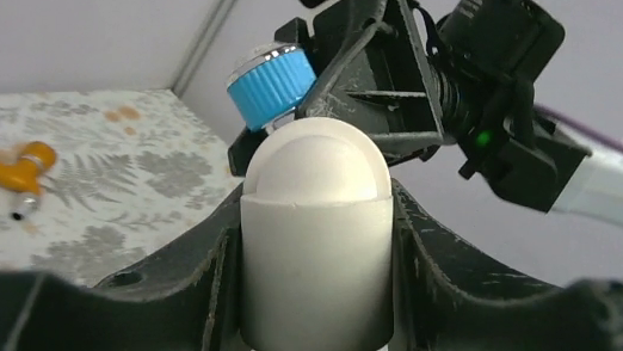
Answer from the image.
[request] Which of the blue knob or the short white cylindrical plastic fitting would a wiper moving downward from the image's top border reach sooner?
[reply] The blue knob.
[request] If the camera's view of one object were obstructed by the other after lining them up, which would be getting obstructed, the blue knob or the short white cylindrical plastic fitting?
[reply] The blue knob.
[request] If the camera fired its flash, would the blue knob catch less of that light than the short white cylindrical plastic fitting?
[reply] Yes.
